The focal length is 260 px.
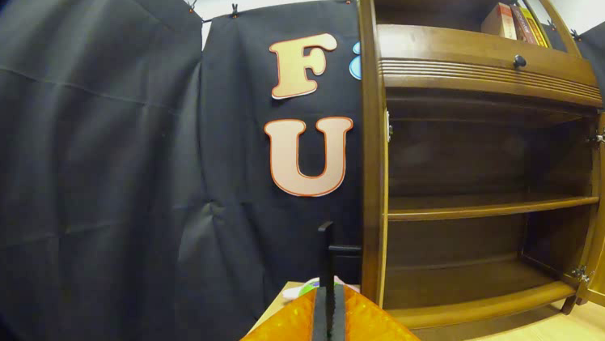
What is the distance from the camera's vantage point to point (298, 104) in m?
0.95

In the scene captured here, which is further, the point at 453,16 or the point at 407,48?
the point at 453,16

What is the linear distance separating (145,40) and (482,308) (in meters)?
1.34

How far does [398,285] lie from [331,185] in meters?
0.46

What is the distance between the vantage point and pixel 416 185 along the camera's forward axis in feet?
2.40

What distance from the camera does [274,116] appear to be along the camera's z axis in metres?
0.98

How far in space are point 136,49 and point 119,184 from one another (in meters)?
0.49

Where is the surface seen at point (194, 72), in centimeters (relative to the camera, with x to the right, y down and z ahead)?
(-46.0, -45.7, 94.4)

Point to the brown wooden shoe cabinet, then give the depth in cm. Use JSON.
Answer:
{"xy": [475, 78], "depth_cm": 34.8}

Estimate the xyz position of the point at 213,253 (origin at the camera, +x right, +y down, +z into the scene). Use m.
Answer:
(-0.340, 0.353, 0.891)

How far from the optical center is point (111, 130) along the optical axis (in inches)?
22.56

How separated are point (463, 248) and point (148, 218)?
1012mm

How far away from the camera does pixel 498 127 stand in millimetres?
637

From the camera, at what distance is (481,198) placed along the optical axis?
0.53 metres

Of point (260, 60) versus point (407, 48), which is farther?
point (260, 60)

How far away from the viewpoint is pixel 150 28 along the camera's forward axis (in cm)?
67.5

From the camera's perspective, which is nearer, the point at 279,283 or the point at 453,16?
the point at 453,16

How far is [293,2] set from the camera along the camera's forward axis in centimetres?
104.8
